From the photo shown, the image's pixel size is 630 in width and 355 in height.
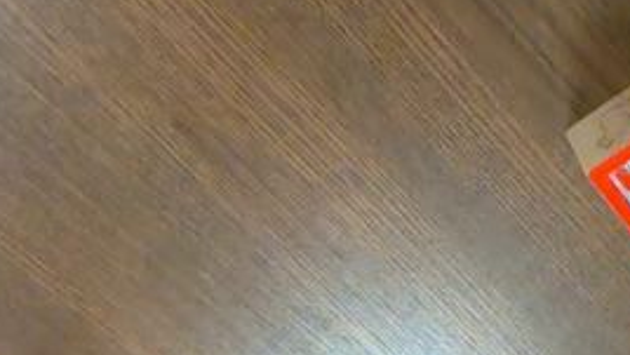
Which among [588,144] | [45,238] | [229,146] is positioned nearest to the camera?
[588,144]

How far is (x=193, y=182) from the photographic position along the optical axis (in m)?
0.260

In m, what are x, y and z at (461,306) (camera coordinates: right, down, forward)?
(0.052, 0.045, 0.271)

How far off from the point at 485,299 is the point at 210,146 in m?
0.109

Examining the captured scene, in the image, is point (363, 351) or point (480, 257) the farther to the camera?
point (363, 351)

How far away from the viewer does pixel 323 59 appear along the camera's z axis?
236 mm

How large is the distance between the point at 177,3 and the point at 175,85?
0.027 metres

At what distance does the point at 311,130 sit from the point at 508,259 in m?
0.081

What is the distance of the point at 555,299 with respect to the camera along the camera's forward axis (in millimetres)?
265

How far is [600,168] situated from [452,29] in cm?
6.0

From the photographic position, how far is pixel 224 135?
9.90 inches

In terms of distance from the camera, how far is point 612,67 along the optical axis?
22.6 cm

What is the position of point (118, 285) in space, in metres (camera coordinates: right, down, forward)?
(-0.070, 0.039, 0.283)

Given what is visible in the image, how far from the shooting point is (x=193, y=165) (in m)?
0.258

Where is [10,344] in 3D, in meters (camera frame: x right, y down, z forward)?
(-0.115, 0.063, 0.301)

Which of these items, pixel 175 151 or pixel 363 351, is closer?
pixel 175 151

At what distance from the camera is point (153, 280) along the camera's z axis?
28.1 cm

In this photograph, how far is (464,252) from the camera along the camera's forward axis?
261mm

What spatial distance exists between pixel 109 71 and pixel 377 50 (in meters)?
0.086

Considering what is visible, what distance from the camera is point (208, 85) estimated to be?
0.802 ft

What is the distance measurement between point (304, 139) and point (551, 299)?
4.07 inches

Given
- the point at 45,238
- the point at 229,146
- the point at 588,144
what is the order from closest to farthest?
the point at 588,144, the point at 229,146, the point at 45,238

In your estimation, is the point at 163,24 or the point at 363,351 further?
the point at 363,351
